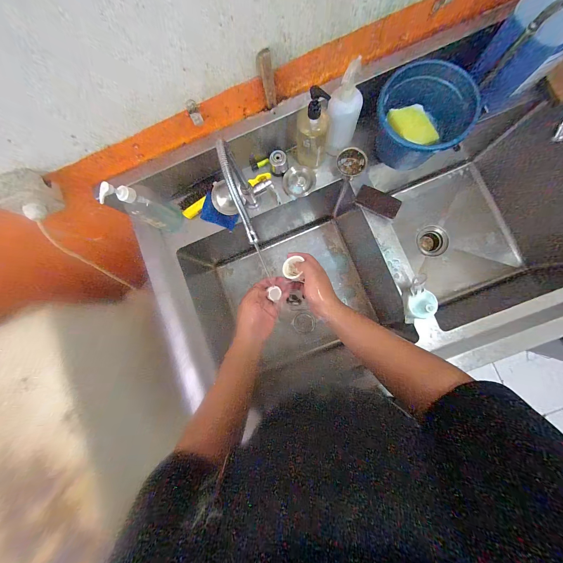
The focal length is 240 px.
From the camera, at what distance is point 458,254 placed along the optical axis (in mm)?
858

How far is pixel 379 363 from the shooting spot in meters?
0.412

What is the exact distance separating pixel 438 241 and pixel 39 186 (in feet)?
3.718

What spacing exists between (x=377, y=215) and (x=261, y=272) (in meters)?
0.469

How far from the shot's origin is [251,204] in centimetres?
62.6

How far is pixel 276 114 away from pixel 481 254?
83.8cm

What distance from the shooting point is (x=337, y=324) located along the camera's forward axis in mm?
446

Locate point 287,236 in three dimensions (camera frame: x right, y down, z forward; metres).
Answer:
(0.022, -0.175, 0.918)

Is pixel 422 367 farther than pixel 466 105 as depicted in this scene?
No

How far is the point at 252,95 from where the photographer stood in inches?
18.95

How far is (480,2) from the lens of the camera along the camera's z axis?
18.93 inches

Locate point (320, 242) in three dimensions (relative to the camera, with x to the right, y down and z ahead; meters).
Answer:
(0.149, -0.148, 0.909)

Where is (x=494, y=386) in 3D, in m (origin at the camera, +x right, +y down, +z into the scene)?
(0.280, 0.138, 0.312)

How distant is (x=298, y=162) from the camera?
0.630m

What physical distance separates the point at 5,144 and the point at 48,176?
8.1cm

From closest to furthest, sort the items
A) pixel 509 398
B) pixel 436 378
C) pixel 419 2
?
pixel 509 398, pixel 436 378, pixel 419 2

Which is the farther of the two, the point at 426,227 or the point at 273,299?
the point at 426,227

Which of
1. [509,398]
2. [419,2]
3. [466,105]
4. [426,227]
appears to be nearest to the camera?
[509,398]

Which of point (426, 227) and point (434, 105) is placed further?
point (426, 227)

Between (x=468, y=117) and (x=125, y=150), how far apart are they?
0.740 metres

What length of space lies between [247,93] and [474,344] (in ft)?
2.387

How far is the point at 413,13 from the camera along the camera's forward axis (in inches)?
17.37

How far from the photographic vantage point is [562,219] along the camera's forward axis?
68.6 centimetres
